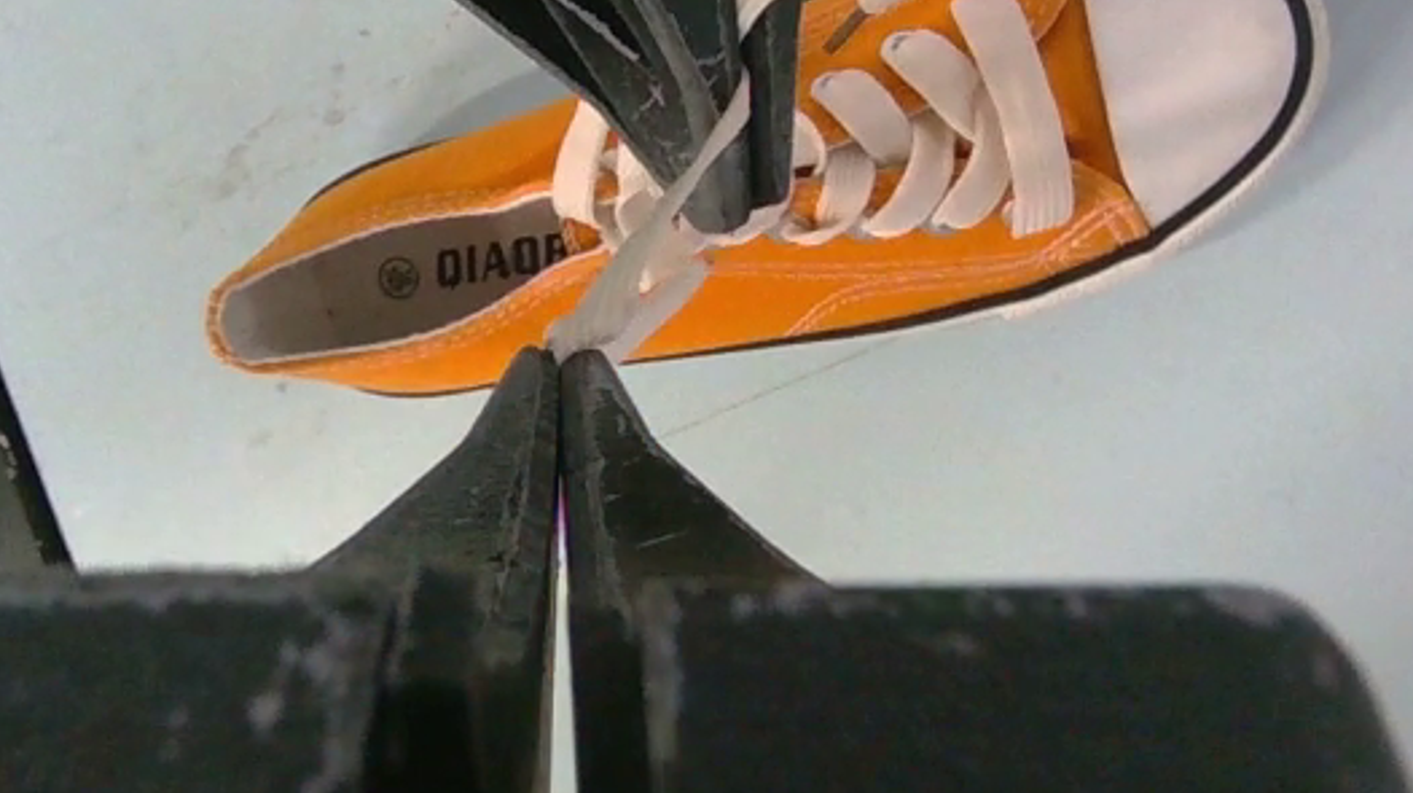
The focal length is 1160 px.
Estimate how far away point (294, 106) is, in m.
0.336
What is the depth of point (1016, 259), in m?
0.253
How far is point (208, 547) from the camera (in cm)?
35.5
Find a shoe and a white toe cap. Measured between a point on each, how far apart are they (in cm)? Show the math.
Shoe: at (1049, 114), depth ~ 22.8 cm
White toe cap: at (1196, 41), depth ~ 23.3 cm
Offset in the image plane ~ 3.6 cm
Depth offset = 23.3 - 22.8 = 0.5 cm
Distance = sqrt(offset in the image plane**2 + depth offset**2) = sqrt(3.6**2 + 0.5**2) = 3.6 cm
